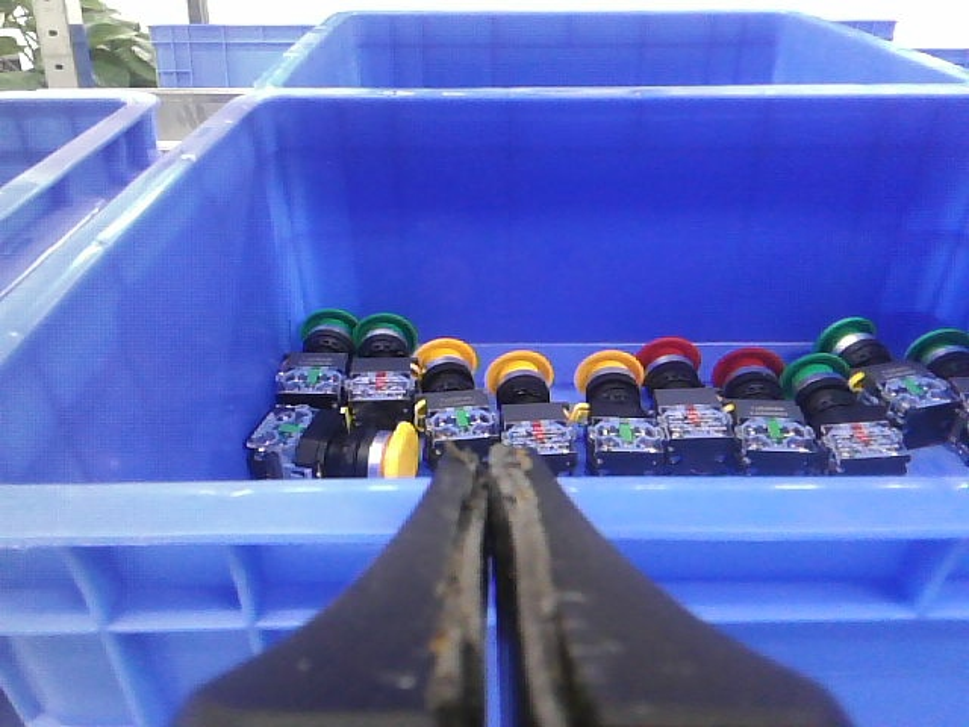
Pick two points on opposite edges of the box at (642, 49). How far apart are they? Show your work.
True span: about 41.9 cm
Endpoints: (291, 49), (895, 49)
Apparent span = 895 - 291 = 604 px
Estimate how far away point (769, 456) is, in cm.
35.8
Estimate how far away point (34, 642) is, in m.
0.166
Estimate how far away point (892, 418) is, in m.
0.386
